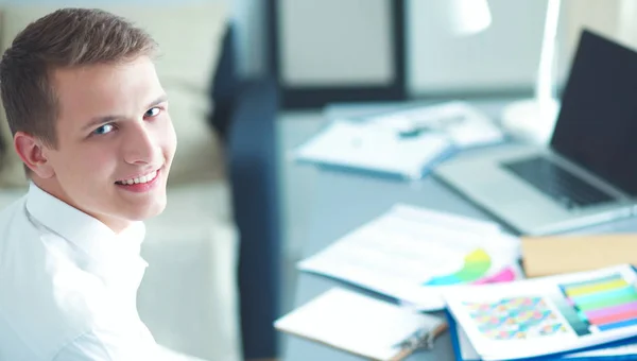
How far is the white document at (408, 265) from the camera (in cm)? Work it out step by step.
Endpoints: (297, 266), (520, 276)
Real size ≈ 33.8 cm
Size in pixels = sqrt((520 - 297)^2 + (276 - 266)^2) = 223 px
Focal length ≈ 1490 px
Depth = focal length * real size / size in pixels = 1490 * 33.8 / 223 = 225.8 cm
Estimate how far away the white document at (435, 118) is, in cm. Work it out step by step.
Endpoints: (388, 113), (502, 142)
Real size ≈ 23.0 cm
Size in pixels = sqrt((502 - 388)^2 + (142 - 113)^2) = 118 px
Depth = focal length * real size / size in pixels = 1490 * 23.0 / 118 = 290.4 cm
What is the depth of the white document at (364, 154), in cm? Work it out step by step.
Endpoints: (308, 139), (442, 160)
Real size ≈ 24.8 cm
Size in pixels = sqrt((442 - 308)^2 + (160 - 139)^2) = 136 px
Depth = focal length * real size / size in pixels = 1490 * 24.8 / 136 = 271.7 cm
